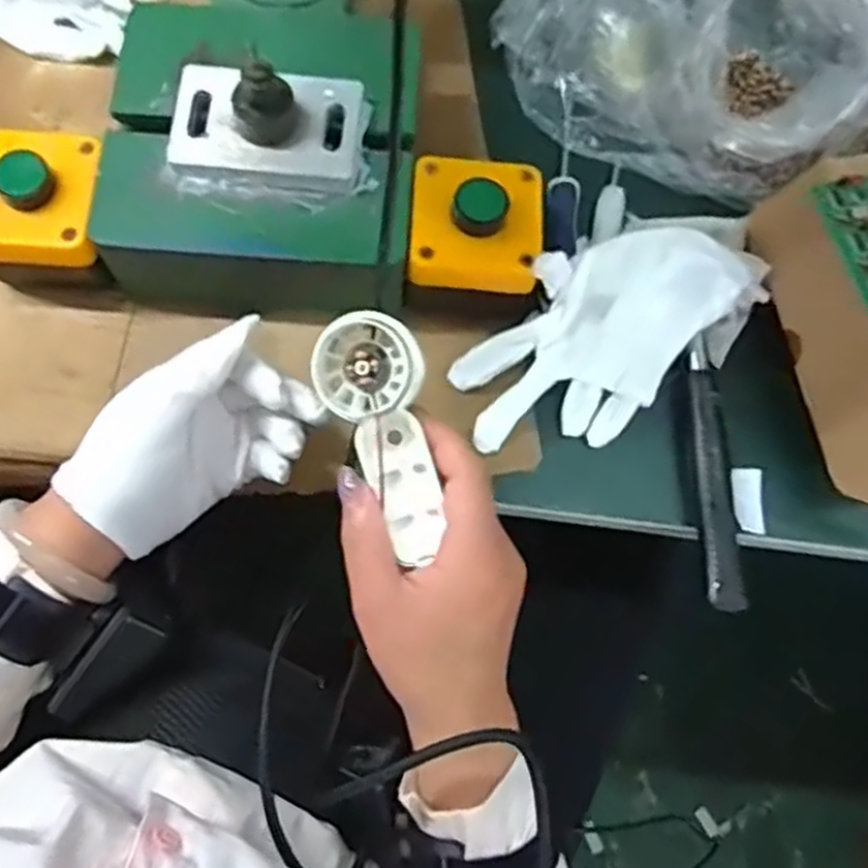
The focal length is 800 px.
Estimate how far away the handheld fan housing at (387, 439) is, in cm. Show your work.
Edge pixels: (327, 325), (437, 552)
Actual size ≈ 11.3 cm
Size in pixels = √((437 - 327)² + (552 - 325)²) = 252 px
Distance = focal length · actual size / size in pixels = 800 · 11.3 / 252 = 35.9 cm
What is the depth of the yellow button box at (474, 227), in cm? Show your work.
Edge pixels: (474, 159), (474, 319)
Actual size ≈ 8.7 cm
Size in pixels = 319 - 159 = 160 px
Distance = focal length · actual size / size in pixels = 800 · 8.7 / 160 = 43.5 cm
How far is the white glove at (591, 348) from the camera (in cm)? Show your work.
Edge pixels: (478, 451), (743, 251)
Actual size ≈ 18.0 cm
Size in pixels = √((743 - 478)² + (451 - 251)²) = 332 px
Distance = focal length · actual size / size in pixels = 800 · 18.0 / 332 = 43.4 cm
